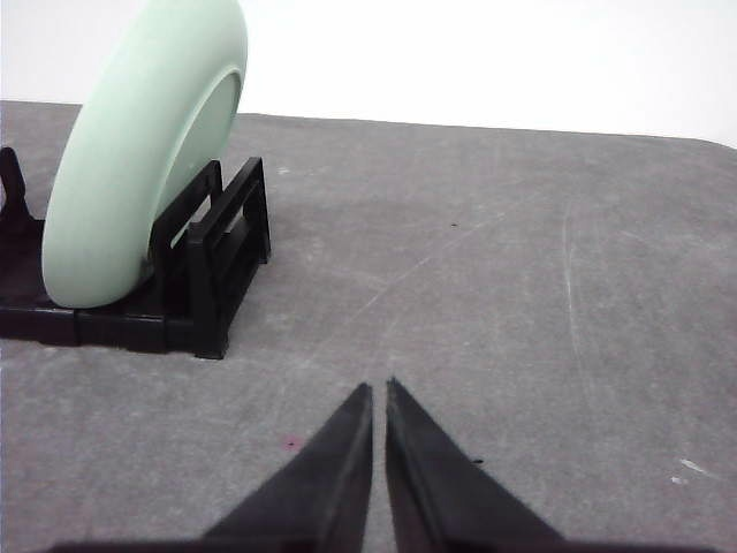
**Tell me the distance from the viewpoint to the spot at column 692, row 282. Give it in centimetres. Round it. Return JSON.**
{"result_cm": 39}

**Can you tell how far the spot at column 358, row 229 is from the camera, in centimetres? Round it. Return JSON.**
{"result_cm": 44}

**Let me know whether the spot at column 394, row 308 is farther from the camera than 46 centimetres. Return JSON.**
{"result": false}

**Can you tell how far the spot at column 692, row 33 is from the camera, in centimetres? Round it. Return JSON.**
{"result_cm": 62}

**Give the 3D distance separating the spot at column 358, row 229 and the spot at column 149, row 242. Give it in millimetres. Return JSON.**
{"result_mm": 199}

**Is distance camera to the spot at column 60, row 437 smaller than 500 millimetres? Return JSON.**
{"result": true}

